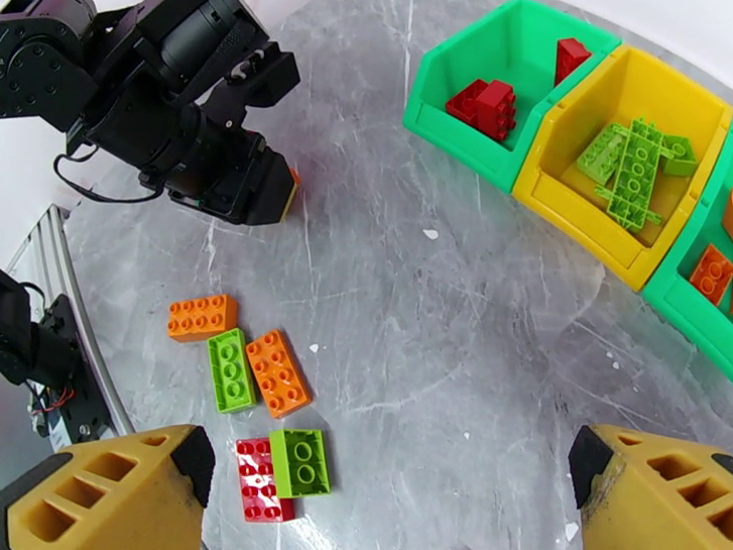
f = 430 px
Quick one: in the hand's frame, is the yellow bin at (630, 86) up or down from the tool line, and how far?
Up by 69 mm.

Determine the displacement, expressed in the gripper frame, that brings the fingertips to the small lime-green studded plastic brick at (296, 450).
Left by 64 mm; down by 160 mm; forward by 111 mm.

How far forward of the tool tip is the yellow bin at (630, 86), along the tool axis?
291 mm.

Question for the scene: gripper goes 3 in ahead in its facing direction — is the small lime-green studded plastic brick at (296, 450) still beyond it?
Yes.

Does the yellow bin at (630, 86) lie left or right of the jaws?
Right.

